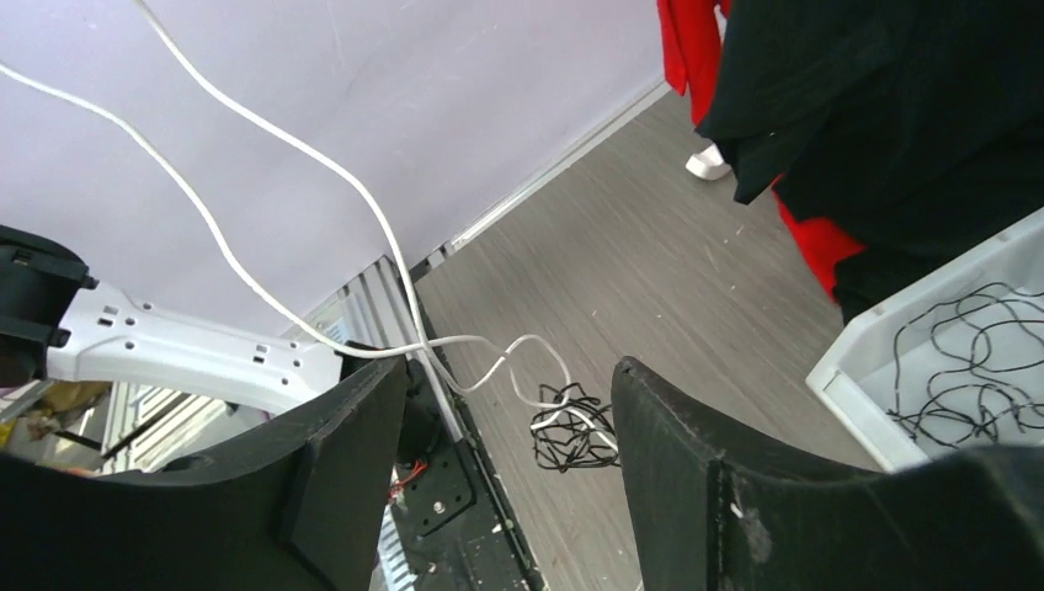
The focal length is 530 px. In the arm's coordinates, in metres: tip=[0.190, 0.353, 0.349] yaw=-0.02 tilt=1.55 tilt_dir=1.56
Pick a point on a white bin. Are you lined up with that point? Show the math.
White bin: at (850, 381)
Going straight down, the gripper lands at: (713, 583)
Offset right in the image ≈ 0.127 m
Offset up in the image ≈ 0.109 m
Image right, in the arm's axes = (cos(yaw), sin(yaw)) = (cos(-0.02), sin(-0.02)) = (1.000, -0.020)
Image up, in the arm's axes = (-sin(yaw), cos(yaw)) = (0.020, 1.000)
Move = offset right · image right + offset up · image up = 0.127 · (1.000, -0.020) + 0.109 · (0.020, 1.000) = (0.129, 0.106) m
New position = tip + move = (0.190, 0.353) + (0.129, 0.106) = (0.319, 0.459) m
Length of the move = √(0.129² + 0.106²) = 0.167 m
Lined up (within 0.02 m)? 0.167 ≥ 0.02, so no
